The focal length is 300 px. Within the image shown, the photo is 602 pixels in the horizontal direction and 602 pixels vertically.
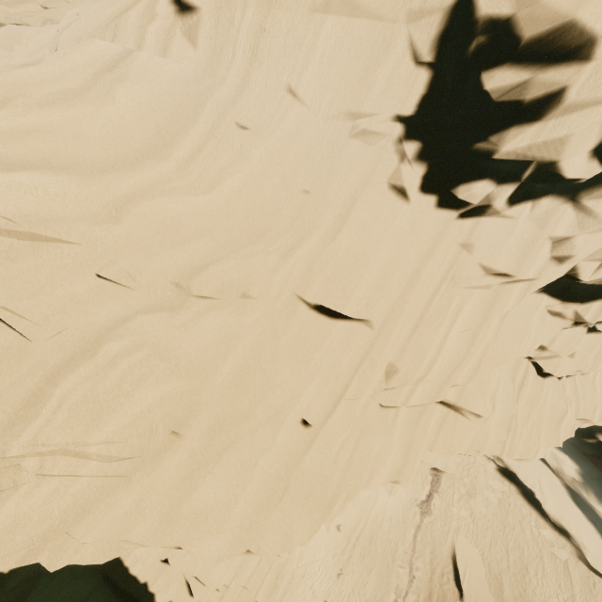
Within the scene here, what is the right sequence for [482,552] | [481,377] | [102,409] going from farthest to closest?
1. [482,552]
2. [481,377]
3. [102,409]

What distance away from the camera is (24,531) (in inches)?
181

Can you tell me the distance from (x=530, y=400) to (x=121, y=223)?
15.2 m

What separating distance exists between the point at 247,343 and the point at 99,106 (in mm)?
5328

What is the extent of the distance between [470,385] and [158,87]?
447 inches

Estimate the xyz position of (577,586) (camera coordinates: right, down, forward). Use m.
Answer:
(18.17, 18.79, 19.81)

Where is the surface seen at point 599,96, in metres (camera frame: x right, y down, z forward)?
(6.01, -4.12, 6.06)

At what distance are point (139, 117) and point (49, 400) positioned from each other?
5.36 m

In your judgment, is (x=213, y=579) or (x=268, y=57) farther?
(x=213, y=579)

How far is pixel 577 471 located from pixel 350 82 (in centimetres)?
3405

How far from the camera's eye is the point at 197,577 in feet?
53.5

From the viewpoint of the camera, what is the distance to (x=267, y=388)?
277 inches

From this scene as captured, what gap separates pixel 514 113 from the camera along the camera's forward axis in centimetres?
667

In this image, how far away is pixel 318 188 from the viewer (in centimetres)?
777

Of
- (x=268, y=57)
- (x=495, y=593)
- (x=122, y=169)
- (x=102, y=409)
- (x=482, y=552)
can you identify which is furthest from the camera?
(x=482, y=552)

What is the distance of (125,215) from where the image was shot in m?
5.55

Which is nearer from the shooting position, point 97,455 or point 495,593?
point 97,455

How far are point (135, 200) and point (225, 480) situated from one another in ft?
18.7

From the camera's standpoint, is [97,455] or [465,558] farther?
[465,558]

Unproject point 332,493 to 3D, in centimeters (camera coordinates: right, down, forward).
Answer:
(72, 441, 691)

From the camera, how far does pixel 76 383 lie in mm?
4445

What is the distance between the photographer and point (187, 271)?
575 cm

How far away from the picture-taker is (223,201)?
6.84 metres
